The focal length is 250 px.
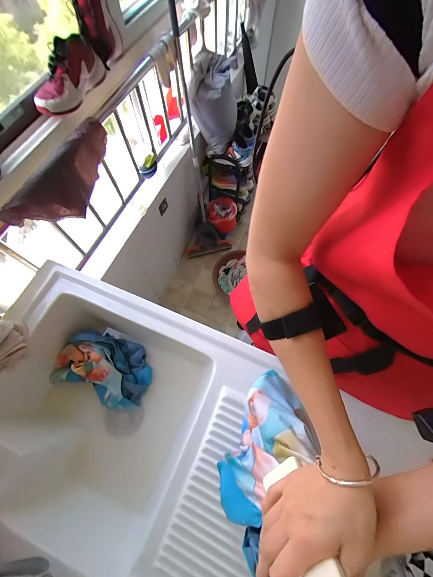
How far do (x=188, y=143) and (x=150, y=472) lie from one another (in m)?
1.267

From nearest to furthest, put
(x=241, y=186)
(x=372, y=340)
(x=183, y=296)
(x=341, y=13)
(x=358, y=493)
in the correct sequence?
(x=341, y=13)
(x=358, y=493)
(x=372, y=340)
(x=241, y=186)
(x=183, y=296)

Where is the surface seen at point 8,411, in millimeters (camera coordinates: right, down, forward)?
(-503, 296, 599)

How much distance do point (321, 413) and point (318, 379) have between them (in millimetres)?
31

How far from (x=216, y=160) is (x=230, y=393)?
1166 millimetres

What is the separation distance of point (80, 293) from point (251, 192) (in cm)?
145.1

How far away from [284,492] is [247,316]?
0.430 m

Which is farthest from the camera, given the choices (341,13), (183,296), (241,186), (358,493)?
(183,296)

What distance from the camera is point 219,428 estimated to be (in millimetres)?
518

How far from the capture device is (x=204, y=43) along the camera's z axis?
993 mm

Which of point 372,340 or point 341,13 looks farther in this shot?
point 372,340

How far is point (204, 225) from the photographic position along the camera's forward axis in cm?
158.5

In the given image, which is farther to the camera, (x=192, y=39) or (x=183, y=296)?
(x=183, y=296)

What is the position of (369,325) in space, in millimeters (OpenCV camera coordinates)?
(199, 48, 322)

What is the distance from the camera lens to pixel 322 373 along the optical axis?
0.811 ft

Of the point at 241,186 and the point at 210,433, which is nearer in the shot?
the point at 210,433

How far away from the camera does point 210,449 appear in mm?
507

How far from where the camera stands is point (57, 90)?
2.084 ft

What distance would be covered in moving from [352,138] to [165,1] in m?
1.030

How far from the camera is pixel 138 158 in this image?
1.127m

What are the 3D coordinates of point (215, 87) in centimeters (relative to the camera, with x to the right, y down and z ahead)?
(-0.6, -80.2, 99.0)

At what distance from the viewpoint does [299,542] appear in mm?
222

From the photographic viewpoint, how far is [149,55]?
763 millimetres
